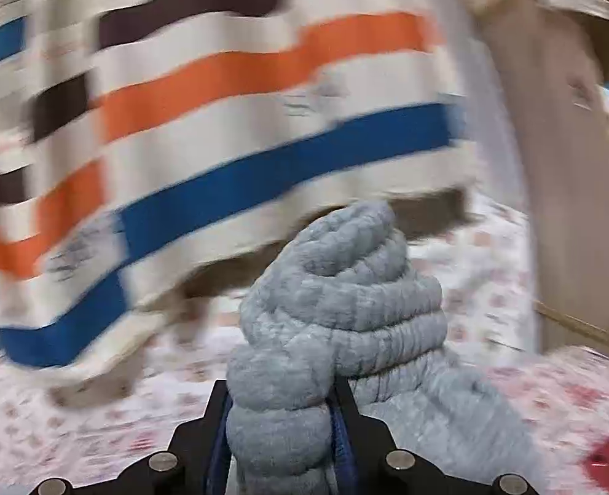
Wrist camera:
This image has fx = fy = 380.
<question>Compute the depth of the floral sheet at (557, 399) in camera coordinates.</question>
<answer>309 millimeters.</answer>
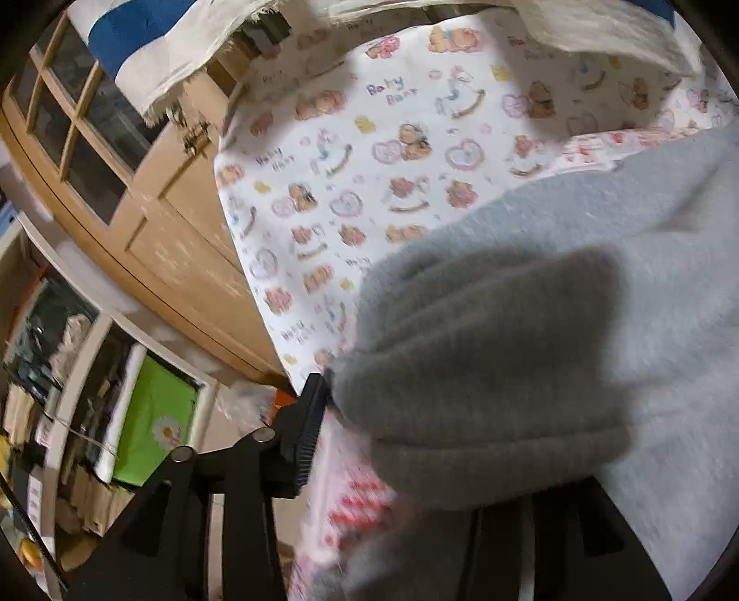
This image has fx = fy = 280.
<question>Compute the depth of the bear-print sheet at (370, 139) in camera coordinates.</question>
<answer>213 millimeters.</answer>
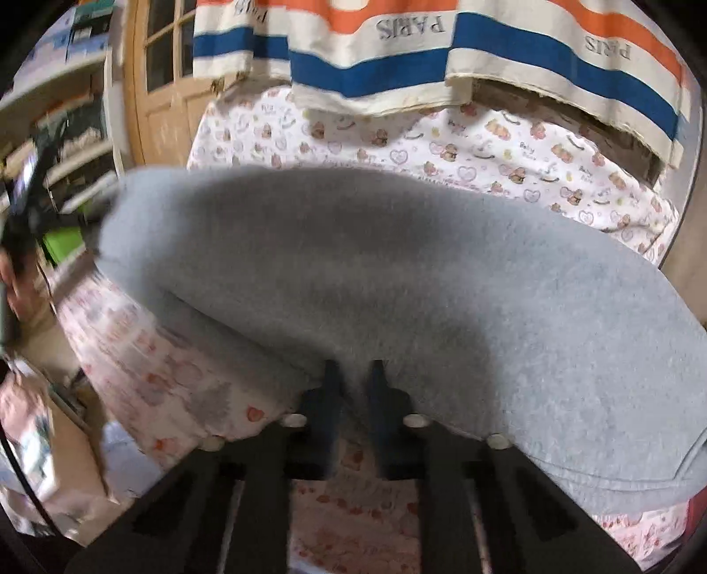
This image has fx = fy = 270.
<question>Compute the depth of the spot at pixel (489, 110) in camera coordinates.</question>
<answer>346 millimeters.</answer>
